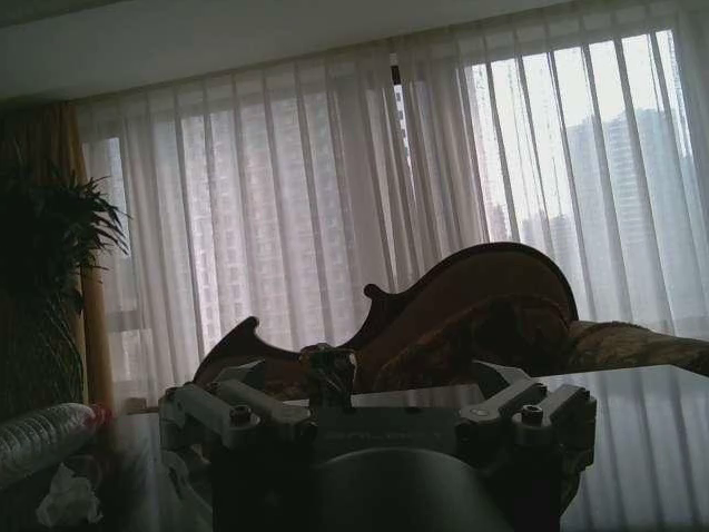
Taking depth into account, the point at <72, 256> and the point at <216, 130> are 1.08 meters apart.
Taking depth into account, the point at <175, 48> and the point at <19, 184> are 0.95 meters apart.
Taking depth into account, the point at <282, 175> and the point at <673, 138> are 2.10 meters apart.
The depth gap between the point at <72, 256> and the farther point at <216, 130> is 0.62 meters.
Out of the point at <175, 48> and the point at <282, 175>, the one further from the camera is the point at <282, 175>.
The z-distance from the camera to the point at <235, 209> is 2.52 meters.
